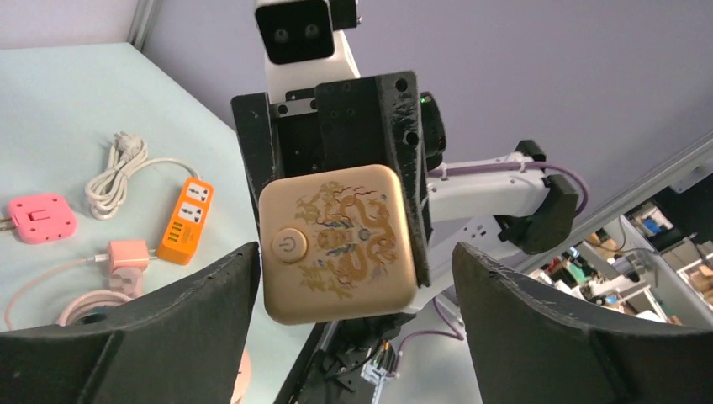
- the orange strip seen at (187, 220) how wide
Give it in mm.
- approx. 49 mm
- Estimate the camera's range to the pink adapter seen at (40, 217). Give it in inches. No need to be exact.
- approx. 18 in
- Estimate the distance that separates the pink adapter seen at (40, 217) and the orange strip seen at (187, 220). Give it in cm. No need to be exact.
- approx. 17 cm
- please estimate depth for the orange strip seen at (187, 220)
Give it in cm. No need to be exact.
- approx. 56 cm
